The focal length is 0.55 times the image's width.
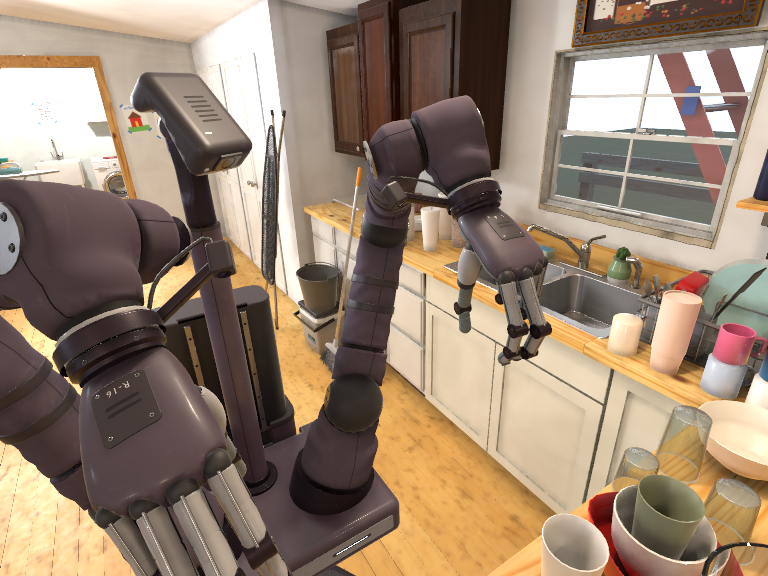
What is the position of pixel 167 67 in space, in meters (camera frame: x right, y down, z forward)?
(-2.393, -2.437, 4.819)

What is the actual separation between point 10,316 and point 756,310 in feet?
16.462

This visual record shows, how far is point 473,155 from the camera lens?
0.484 meters

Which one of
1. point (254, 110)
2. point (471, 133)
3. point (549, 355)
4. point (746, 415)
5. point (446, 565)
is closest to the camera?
point (471, 133)

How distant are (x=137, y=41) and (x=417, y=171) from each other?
214.89 inches

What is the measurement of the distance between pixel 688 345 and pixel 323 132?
274.1 cm

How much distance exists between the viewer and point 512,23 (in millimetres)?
2082

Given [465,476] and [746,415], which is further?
[465,476]

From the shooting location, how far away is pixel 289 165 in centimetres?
317.1

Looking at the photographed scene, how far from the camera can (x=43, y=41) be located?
422.8 centimetres

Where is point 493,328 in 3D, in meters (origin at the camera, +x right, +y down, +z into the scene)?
(0.447, 0.165, 1.778)

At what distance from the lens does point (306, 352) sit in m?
3.094

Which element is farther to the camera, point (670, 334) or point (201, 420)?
point (670, 334)

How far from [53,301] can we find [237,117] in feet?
13.654

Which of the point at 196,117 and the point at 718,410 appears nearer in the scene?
the point at 196,117

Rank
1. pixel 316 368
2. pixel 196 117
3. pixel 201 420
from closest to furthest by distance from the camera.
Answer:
pixel 201 420 → pixel 196 117 → pixel 316 368

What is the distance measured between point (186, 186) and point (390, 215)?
32.2 centimetres

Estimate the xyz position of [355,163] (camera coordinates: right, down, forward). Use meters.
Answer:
(-0.226, -0.985, 3.451)

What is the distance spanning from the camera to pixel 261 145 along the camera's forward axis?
11.665ft

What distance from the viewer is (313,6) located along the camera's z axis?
289.0cm

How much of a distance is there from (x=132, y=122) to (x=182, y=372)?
5576 mm

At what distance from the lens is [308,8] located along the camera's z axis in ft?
9.502

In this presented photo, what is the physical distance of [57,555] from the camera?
5.789ft
